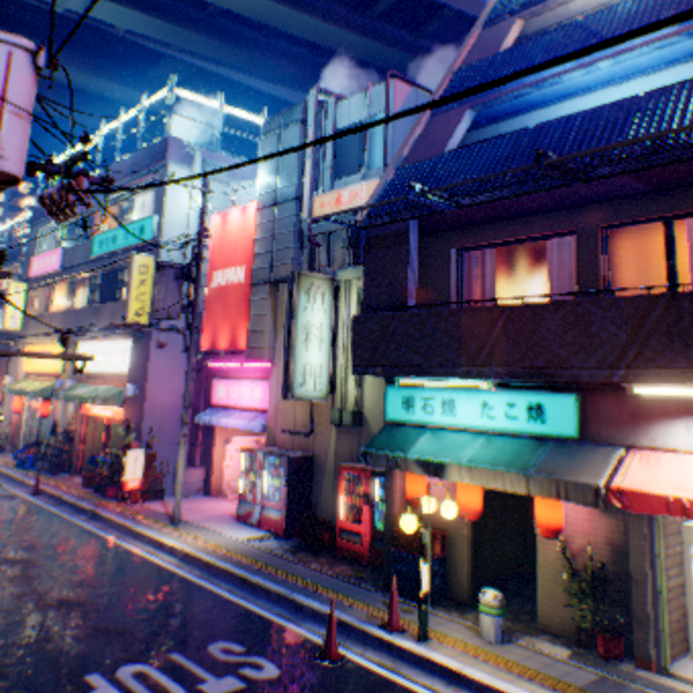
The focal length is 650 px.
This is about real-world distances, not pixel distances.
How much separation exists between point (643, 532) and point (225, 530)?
1123 centimetres

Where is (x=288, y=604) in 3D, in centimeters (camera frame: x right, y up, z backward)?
(-112, -477, -1335)

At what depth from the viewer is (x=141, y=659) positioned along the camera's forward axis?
35.0 ft

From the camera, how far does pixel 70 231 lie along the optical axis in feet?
106

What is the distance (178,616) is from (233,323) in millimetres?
11040

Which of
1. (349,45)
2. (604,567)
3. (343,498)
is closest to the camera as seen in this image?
(604,567)

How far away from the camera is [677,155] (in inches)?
344

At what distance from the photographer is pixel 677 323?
351 inches

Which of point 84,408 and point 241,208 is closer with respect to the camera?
point 241,208

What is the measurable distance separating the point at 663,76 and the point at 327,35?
26161 millimetres

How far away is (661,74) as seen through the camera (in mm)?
12167

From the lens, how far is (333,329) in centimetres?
1849

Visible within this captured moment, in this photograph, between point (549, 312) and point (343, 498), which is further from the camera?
point (343, 498)

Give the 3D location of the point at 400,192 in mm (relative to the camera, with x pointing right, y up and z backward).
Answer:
(1153, 3334, -13558)

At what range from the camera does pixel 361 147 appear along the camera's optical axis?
59.8 ft

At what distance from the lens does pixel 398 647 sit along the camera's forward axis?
1124cm

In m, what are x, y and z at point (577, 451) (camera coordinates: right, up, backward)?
(3.71, -1.58, -10.92)

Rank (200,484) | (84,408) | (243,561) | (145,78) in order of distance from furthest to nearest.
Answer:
(145,78) → (84,408) → (200,484) → (243,561)

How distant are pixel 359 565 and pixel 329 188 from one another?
1006 centimetres

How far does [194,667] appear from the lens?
10471mm

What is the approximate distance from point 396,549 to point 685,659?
16.8 ft

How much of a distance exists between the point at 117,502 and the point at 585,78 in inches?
722

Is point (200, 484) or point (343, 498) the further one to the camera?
point (200, 484)
